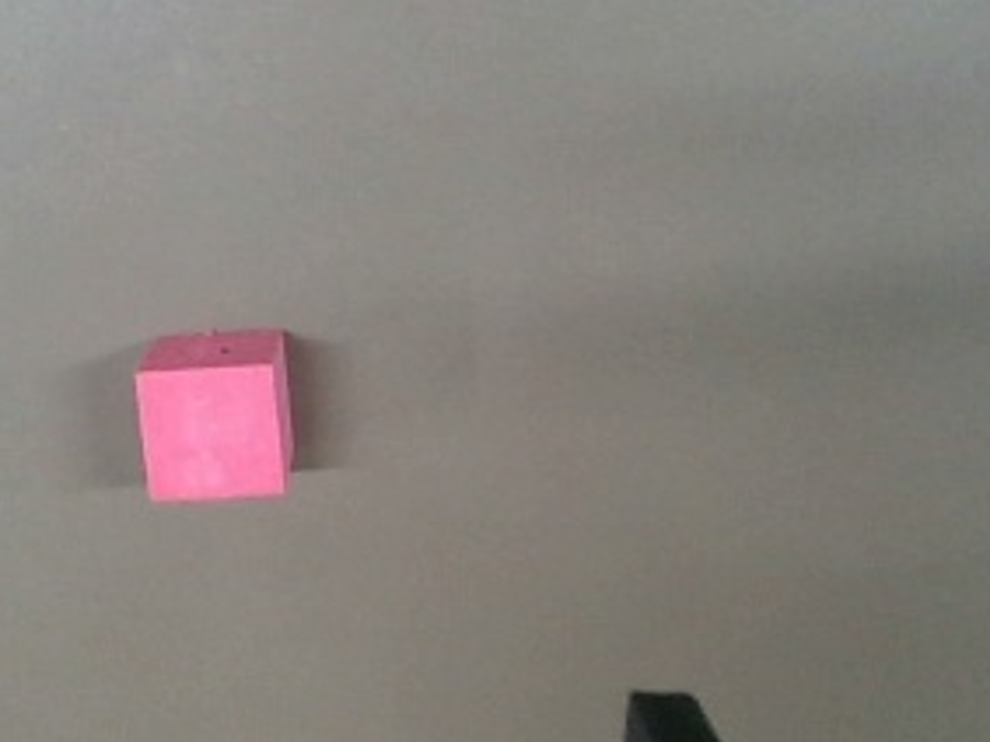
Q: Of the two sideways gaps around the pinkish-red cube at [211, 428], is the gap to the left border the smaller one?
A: yes
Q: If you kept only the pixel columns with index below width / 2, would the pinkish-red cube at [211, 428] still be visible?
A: yes
